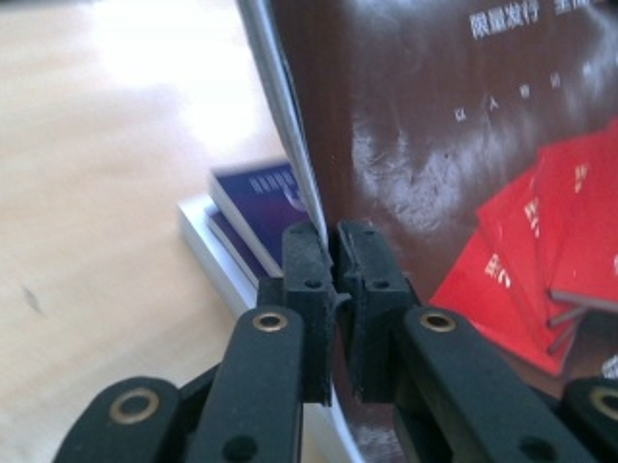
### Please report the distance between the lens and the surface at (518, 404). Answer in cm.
5.4 centimetres.

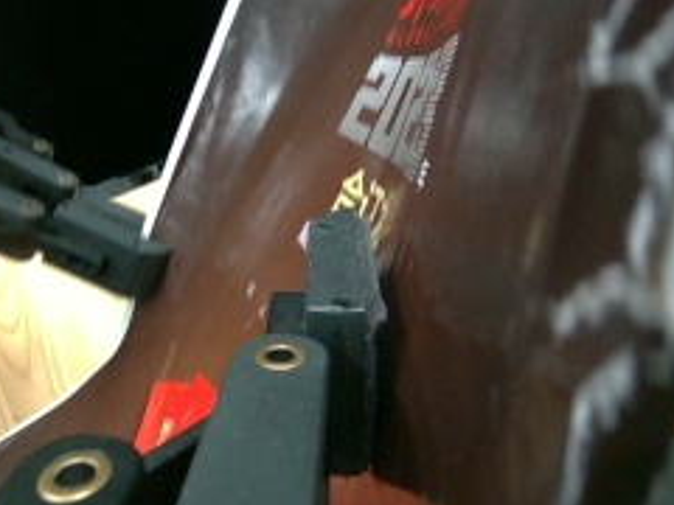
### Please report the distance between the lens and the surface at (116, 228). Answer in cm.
19.7 centimetres.

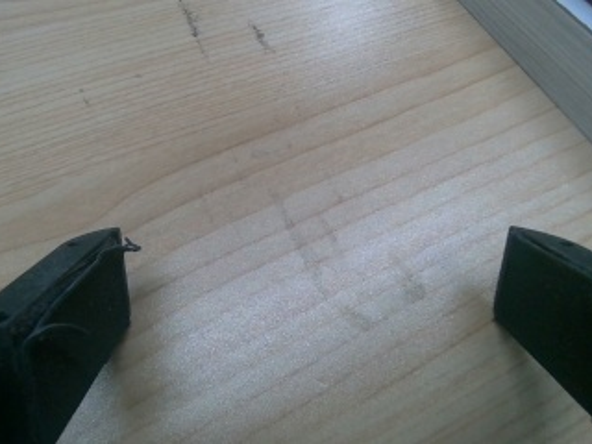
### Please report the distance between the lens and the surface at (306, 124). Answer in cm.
12.4 centimetres.

